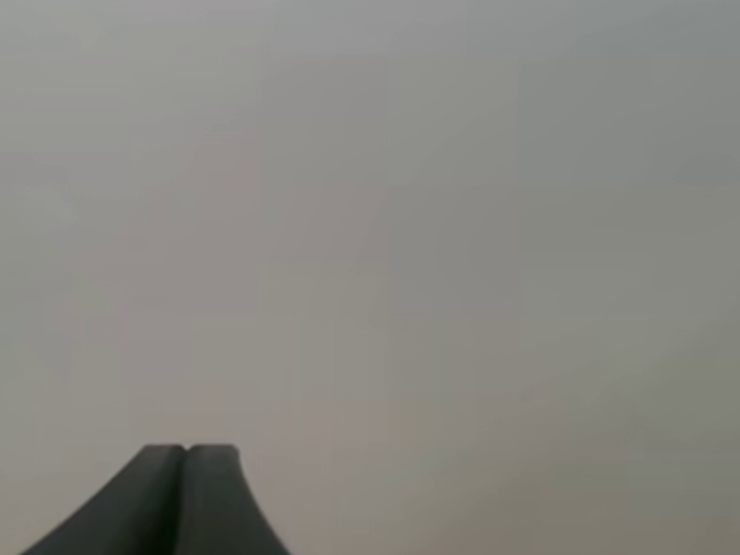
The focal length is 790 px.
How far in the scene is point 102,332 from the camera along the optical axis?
36.2cm

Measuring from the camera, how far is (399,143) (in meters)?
0.346

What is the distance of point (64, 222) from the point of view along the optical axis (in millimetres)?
330

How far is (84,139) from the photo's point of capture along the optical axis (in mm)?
314

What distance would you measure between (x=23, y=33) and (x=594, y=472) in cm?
38.4

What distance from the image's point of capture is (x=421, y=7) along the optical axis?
1.045 ft

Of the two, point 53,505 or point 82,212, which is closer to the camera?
point 82,212

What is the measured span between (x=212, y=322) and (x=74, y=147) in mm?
105

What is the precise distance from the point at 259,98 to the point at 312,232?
0.067 meters

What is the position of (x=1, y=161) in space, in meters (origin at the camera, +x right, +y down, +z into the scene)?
(-0.152, -0.048, 0.310)

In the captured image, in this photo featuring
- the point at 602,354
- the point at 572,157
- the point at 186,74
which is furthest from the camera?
the point at 602,354

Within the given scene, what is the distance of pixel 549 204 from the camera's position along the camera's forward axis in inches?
14.88

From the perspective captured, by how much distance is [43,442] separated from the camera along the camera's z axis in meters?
0.387

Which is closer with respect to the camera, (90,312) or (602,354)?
(90,312)

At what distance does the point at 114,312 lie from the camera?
358 mm

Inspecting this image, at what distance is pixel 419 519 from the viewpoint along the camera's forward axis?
0.470 m

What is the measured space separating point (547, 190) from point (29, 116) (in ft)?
0.752

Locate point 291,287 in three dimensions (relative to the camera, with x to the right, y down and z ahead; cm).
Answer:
(-3.8, 0.5, 37.1)

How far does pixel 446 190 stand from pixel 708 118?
4.76 inches

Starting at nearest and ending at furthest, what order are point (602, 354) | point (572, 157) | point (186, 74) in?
point (186, 74)
point (572, 157)
point (602, 354)

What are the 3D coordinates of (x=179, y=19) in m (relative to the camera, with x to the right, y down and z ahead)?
(-0.074, -0.100, 0.299)

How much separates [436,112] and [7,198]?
0.186m
